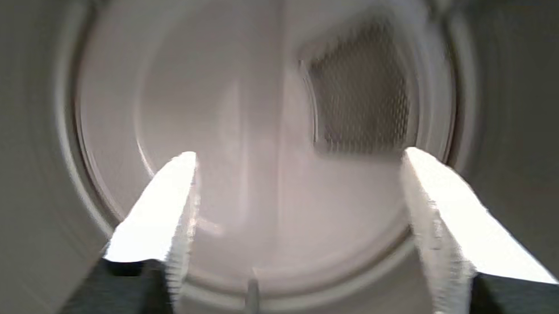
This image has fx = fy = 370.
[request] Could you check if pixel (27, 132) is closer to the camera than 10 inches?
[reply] No.
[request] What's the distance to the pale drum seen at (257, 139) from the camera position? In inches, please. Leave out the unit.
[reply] 24.7
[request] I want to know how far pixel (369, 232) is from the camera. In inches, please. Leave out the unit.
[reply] 24.0
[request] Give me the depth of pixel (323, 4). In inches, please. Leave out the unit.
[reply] 23.3
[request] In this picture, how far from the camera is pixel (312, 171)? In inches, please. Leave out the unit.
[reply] 24.3
